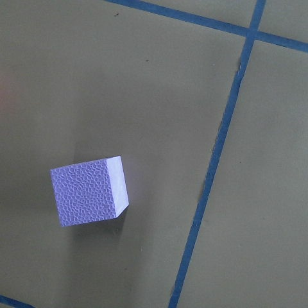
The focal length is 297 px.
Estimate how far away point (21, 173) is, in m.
0.368
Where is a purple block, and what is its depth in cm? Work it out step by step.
Position in the image: (87, 190)
Edges: (55, 198), (125, 185)
Size in the image = sqrt((125 - 55)^2 + (198 - 185)^2) = 71 px
Actual size: about 7.9 cm
Distance from the camera = focal length * actual size / size in the image = 297 * 7.9 / 71 = 33.0 cm
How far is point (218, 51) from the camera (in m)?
0.345
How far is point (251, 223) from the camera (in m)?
0.352
